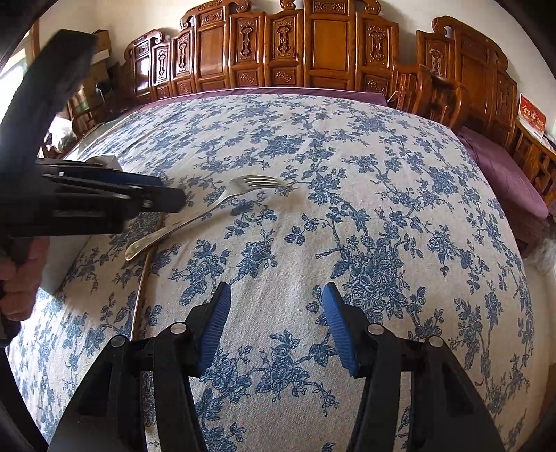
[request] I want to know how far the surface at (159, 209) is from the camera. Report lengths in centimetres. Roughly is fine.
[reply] The surface at (159, 209) sits about 13 cm away.
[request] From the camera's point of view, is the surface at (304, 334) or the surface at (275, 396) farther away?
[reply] The surface at (304, 334) lies farther out.
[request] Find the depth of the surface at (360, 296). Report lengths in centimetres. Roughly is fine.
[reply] Approximately 14 cm.
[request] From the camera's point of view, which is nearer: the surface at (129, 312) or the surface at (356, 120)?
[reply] The surface at (129, 312) is in front.
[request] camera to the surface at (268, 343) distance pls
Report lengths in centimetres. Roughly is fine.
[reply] Looks like 13 cm.
